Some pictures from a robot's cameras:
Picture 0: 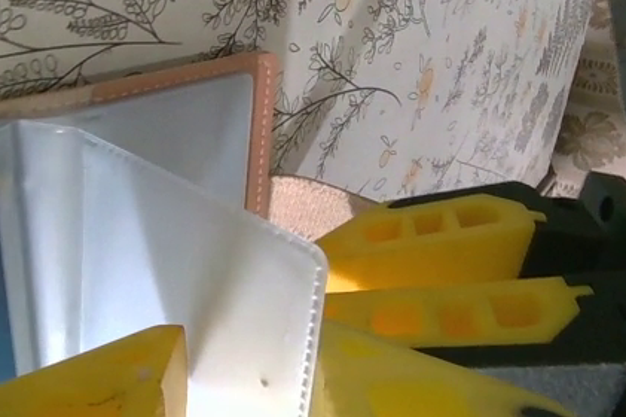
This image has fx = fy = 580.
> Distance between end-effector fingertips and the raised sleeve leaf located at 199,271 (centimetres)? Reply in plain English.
Straight-line range from the fingertips to the raised sleeve leaf located at 199,271: 1.5 cm.
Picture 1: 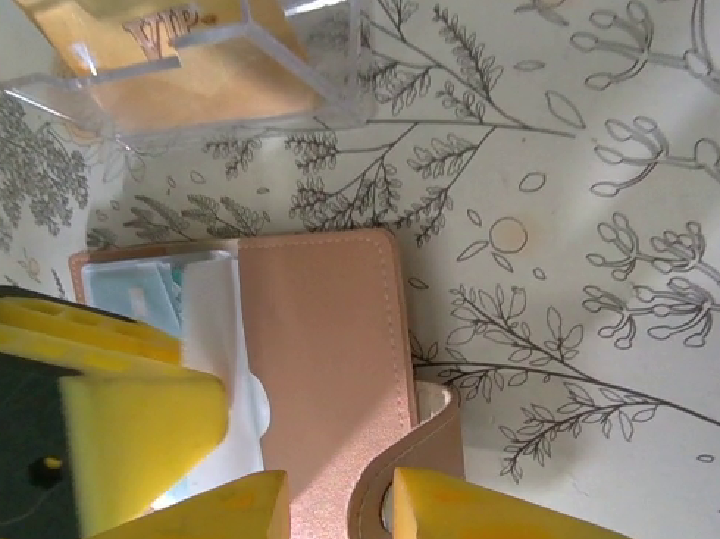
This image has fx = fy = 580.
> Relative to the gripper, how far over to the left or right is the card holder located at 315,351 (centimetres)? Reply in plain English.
Relative to the jaws, the side-to-side position of the card holder located at 315,351 is 0.6 cm to the left.
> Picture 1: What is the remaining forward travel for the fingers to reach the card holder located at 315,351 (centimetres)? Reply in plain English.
The approach-axis offset between the TCP and the card holder located at 315,351 is 6.8 cm.
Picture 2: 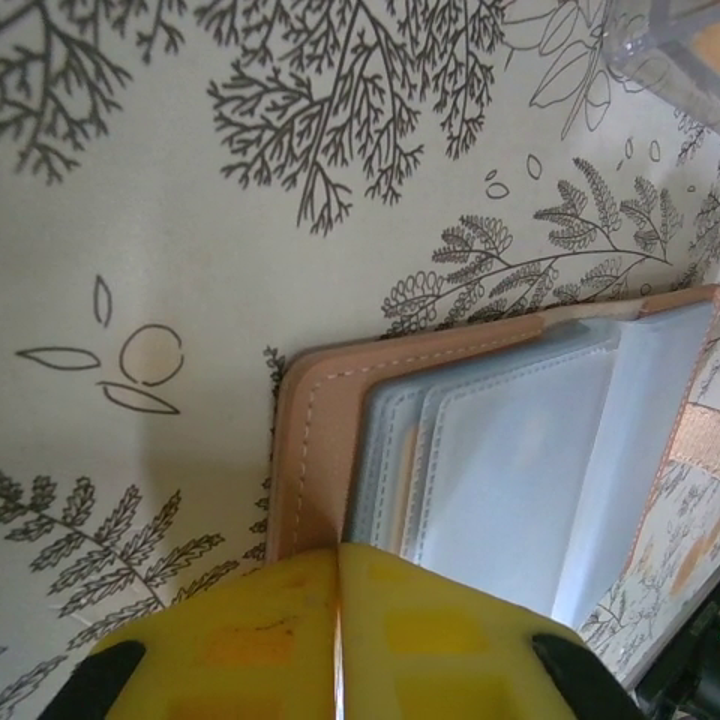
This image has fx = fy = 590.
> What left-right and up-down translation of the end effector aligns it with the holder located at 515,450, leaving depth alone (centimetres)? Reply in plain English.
In the wrist camera view, aligning the jaws with the holder located at 515,450 takes a move of 3.3 cm to the right and 1.1 cm up.
